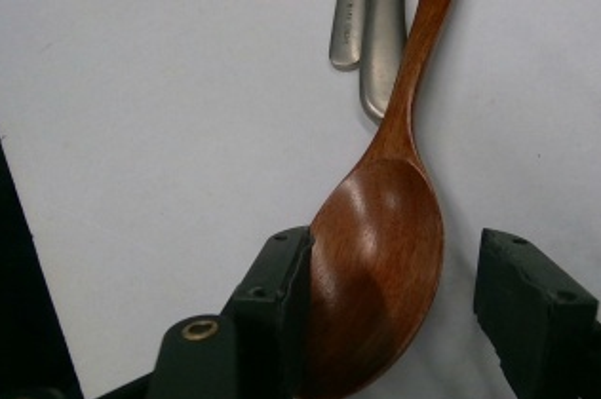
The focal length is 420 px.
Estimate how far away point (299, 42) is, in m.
0.152
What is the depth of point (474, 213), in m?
0.117
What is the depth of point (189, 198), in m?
0.135
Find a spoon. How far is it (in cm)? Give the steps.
Location: (377, 223)
Opposite edges: (330, 197), (438, 206)
Apparent size = √((438 − 330)² + (206 − 197)²) = 108 px
True size ≈ 2.5 cm
Distance from the camera = focal length × true size ÷ apparent size = 420 × 2.5 ÷ 108 = 9.7 cm
